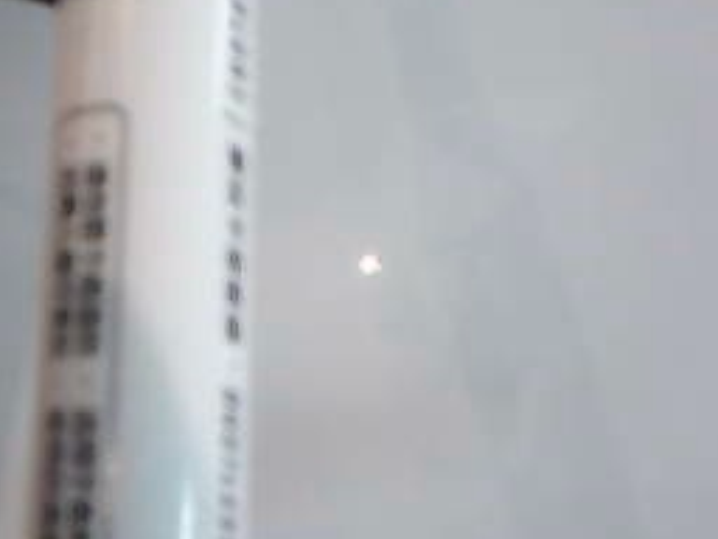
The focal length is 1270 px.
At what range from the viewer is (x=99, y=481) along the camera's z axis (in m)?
0.079

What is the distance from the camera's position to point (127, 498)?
7.8 centimetres

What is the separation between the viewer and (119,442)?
79 mm

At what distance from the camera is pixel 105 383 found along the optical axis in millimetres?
80
